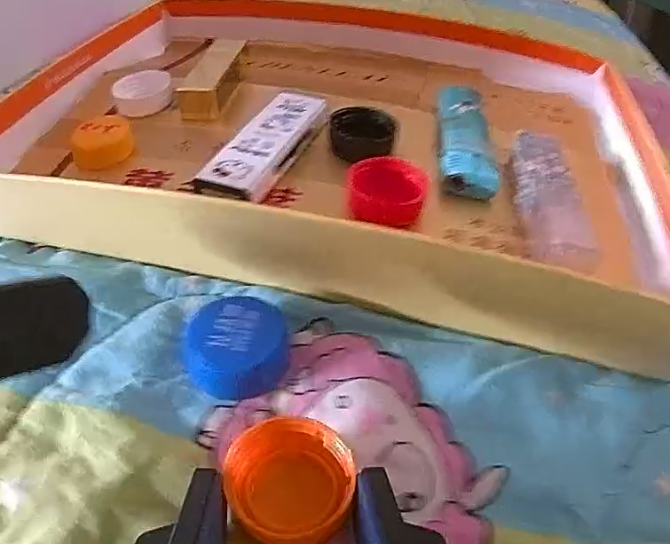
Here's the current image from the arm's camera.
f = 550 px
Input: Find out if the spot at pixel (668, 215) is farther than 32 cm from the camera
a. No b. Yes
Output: a. No
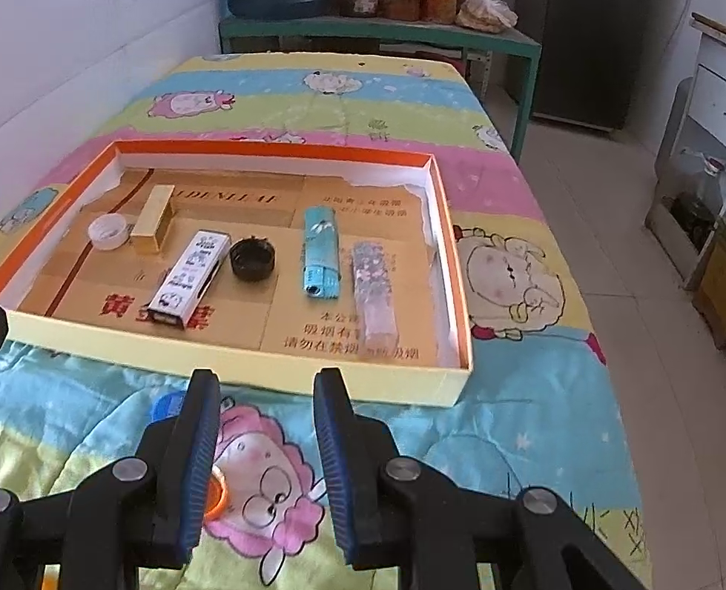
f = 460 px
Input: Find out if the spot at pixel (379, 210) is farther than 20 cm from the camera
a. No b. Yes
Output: b. Yes
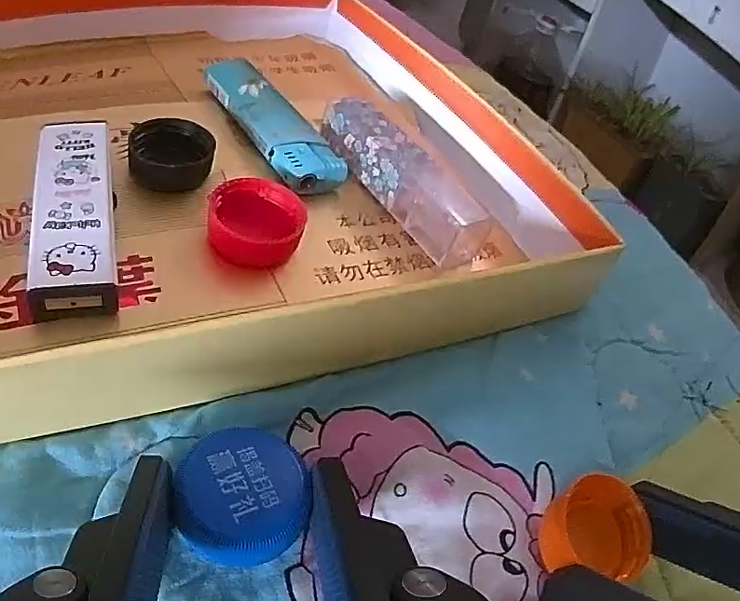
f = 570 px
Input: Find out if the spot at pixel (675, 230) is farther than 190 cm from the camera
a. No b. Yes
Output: a. No
